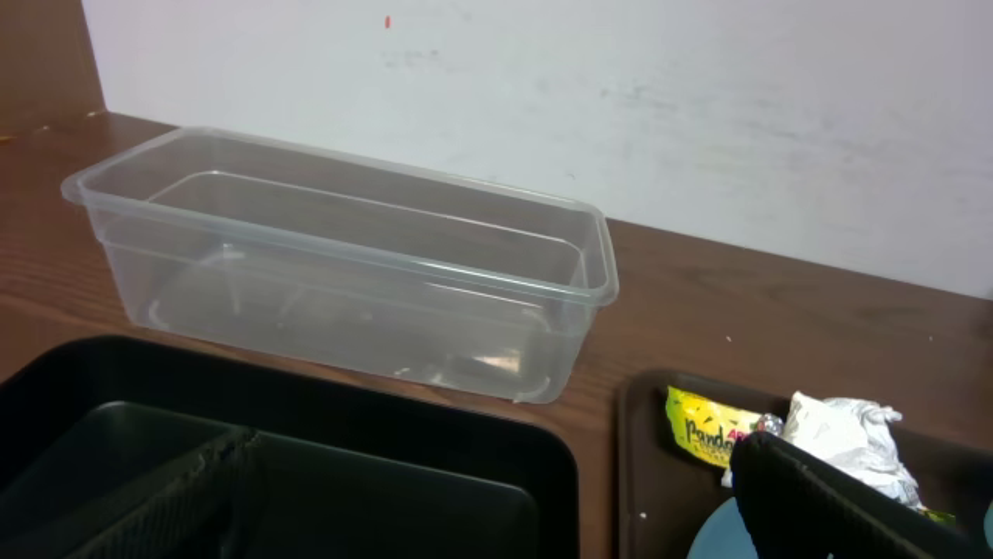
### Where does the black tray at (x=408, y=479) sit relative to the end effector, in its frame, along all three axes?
Move the gripper 4.8 cm to the left, 14.0 cm down and 12.3 cm forward.

